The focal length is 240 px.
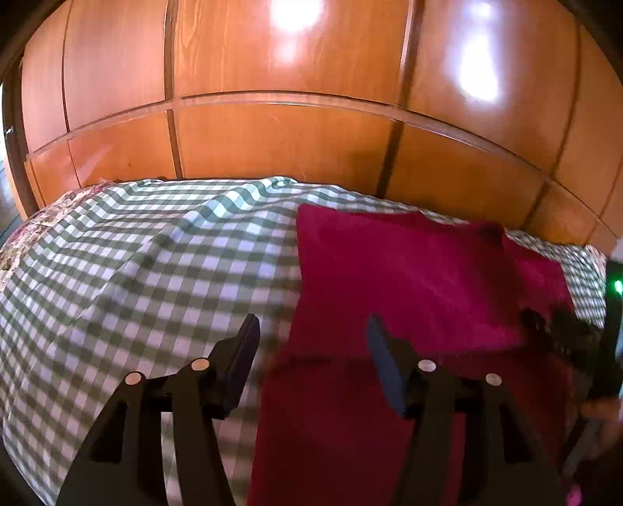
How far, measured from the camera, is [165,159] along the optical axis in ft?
1.228

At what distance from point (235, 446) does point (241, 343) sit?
0.095m

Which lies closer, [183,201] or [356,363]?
[356,363]

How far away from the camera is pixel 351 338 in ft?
0.535

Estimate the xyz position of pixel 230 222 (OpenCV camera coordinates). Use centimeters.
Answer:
(-9.4, -4.4, 27.0)

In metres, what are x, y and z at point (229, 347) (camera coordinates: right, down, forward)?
(-0.033, 0.036, 0.089)

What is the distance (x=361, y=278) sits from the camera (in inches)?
7.73

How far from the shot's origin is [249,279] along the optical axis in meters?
0.216

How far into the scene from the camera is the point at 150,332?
166 mm

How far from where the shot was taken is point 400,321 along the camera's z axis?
0.553 ft

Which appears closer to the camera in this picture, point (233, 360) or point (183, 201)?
point (233, 360)

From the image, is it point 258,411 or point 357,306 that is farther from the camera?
point 357,306

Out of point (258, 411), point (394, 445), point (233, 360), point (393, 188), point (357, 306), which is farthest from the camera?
point (393, 188)

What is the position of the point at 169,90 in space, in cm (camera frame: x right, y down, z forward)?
(-24.3, -29.3, 28.2)

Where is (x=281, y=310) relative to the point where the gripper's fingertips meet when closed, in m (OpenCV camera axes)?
(-0.024, 0.008, 0.067)

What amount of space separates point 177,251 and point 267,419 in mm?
187

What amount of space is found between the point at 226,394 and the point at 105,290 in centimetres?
20.0

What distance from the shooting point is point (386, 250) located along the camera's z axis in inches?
8.48

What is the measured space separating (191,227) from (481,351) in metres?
0.318

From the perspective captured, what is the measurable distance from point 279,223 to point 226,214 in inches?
2.73

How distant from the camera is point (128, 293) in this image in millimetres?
183

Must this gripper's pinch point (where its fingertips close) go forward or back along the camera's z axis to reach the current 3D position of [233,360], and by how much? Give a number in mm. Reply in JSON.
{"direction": "back", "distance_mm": 50}

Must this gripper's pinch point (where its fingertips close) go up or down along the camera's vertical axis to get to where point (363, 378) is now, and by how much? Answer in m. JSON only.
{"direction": "down", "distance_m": 0.047}

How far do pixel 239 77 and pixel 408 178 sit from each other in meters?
0.326

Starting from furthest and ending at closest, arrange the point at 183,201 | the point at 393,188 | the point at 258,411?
the point at 393,188
the point at 183,201
the point at 258,411

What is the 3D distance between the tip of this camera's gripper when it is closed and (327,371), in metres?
0.048

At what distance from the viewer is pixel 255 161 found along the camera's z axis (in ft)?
1.245
